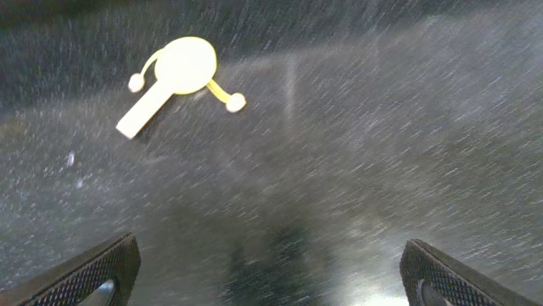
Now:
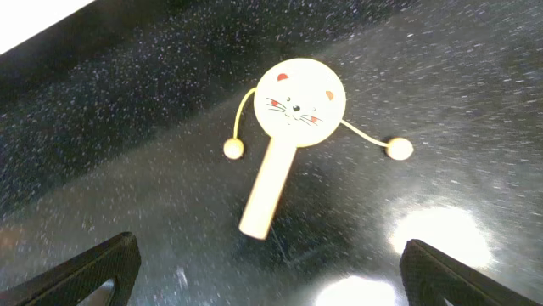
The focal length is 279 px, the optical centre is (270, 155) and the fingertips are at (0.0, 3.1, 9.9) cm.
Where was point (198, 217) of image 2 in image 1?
[99, 121]
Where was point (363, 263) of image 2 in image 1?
[194, 169]
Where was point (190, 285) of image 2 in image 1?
[74, 164]
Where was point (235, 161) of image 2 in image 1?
[134, 93]
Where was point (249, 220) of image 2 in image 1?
[125, 120]
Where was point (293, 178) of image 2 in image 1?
[167, 113]
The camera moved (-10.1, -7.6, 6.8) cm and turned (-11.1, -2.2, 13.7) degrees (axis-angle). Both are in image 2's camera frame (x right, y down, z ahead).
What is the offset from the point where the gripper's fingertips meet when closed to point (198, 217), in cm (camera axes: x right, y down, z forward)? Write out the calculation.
Same point in image 1: (99, 121)
Lens distortion: small
Corrected for the turn = (99, 121) rotated by (11.1, 2.2, -13.7) degrees = (99, 108)
Disparity in y = 108 - 217 = -109 px
Pixels from centre = 108 - 155 = -47 px
Depth = (focal length * move down - pixels from centre * move ahead) / disparity = (279 * (-7.6) - (-47) * 6.8) / (-109) = (-2120.4 - (-319.6)) / (-109) = -1800.8 / (-109) = 16.5 cm
Right of the camera = (x - centre x) * depth / focal length = (198 - 270) * 16.5 / 279 = -4.3 cm
Down from the camera = (y - centre y) * depth / focal length = (217 - 155) * 16.5 / 279 = 3.7 cm
From the fingertips = (right, down, depth) - fingertips = (-4.3, 3.7, 16.5) - (0.0, 3.1, 9.9) = (-4.3, 0.6, 6.6) cm
Between the fingers? no
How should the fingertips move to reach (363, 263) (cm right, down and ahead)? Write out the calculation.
Same point in image 1: (194, 169)
Lens distortion: small
Corrected for the turn = (194, 169) rotated by (11.1, 2.2, -13.7) degrees = (204, 132)
Disparity in x = 204 - 363 = -159 px
Pixels from centre = 204 - 270 = -66 px
Depth = (focal length * move right - pixels from centre * move ahead) / disparity = (279 * (-10.1) - (-66) * 6.8) / (-159) = (-2817.9 - (-448.8)) / (-159) = -2369.1 / (-159) = 14.9 cm
Right of the camera = (x - centre x) * depth / focal length = (363 - 270) * 14.9 / 279 = 5.0 cm
Down from the camera = (y - centre y) * depth / focal length = (263 - 155) * 14.9 / 279 = 5.8 cm
From the fingertips = (right, down, depth) - fingertips = (5.0, 5.8, 14.9) - (0.0, 3.1, 9.9) = (5.0, 2.7, 5.0) cm
Between the fingers? no
